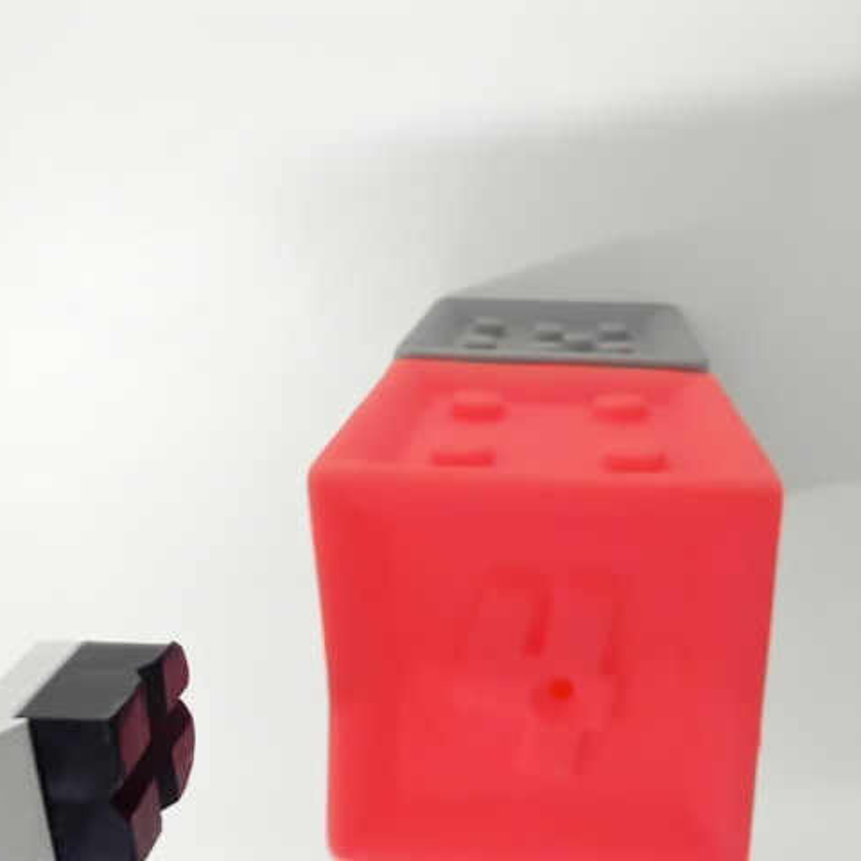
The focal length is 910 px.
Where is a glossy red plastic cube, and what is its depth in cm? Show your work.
Position in the image: (547, 537)
Edges: (323, 608), (770, 614)
Apparent size = √((770 - 323)² + (614 - 608)²) = 447 px
Real size ≈ 5.3 cm
Depth = focal length · real size / apparent size = 910 · 5.3 / 447 = 10.8 cm
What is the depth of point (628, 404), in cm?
13.2
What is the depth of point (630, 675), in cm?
11.1
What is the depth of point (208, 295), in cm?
20.3
